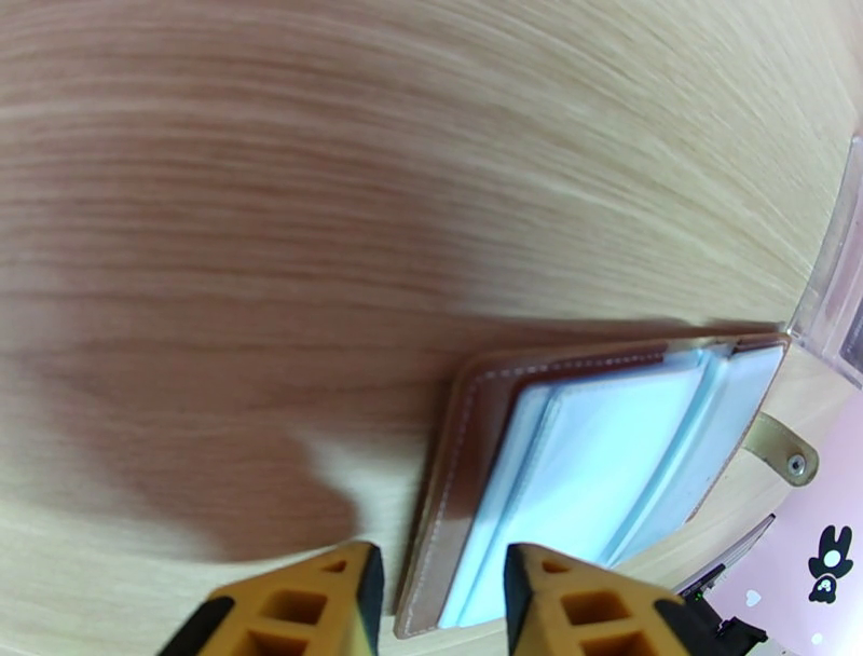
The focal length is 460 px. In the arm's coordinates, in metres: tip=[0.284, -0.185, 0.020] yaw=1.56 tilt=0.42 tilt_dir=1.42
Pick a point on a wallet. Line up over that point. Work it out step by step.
Wallet: at (583, 452)
Going straight down, the gripper lands at: (432, 535)
Error right in the image: about 0.036 m
Error up in the image: about 0.015 m
Image right, in the arm's axes = (cos(yaw), sin(yaw)) = (cos(1.56), sin(1.56)) = (0.011, 1.000)
Image up, in the arm's axes = (-sin(yaw), cos(yaw)) = (-1.000, 0.011)
Move = error right * image right + error up * image up = 0.036 * (0.011, 1.000) + 0.015 * (-1.000, 0.011) = (-0.015, 0.036) m
Target = tip + move = (0.284, -0.185) + (-0.015, 0.036) = (0.269, -0.149) m
Distance to move = sqrt((-0.015)^2 + 0.036^2) = 0.039 m
Lined up before the move (within 0.02 m)? 0.039 >= 0.02, so no
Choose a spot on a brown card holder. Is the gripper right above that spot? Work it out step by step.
Brown card holder: at (487, 387)
Going straight down, the gripper lands at: (432, 535)
Error right in the image: about 0.011 m
Error up in the image: about 0.039 m
Image right, in the arm's axes = (cos(yaw), sin(yaw)) = (cos(1.56), sin(1.56)) = (0.011, 1.000)
Image up, in the arm's axes = (-sin(yaw), cos(yaw)) = (-1.000, 0.011)
Move = error right * image right + error up * image up = 0.011 * (0.011, 1.000) + 0.039 * (-1.000, 0.011) = (-0.039, 0.011) m
Target = tip + move = (0.284, -0.185) + (-0.039, 0.011) = (0.245, -0.174) m
Distance to move = sqrt((-0.039)^2 + 0.011^2) = 0.041 m
Lined up (within 0.02 m)? 0.041 >= 0.02, so no
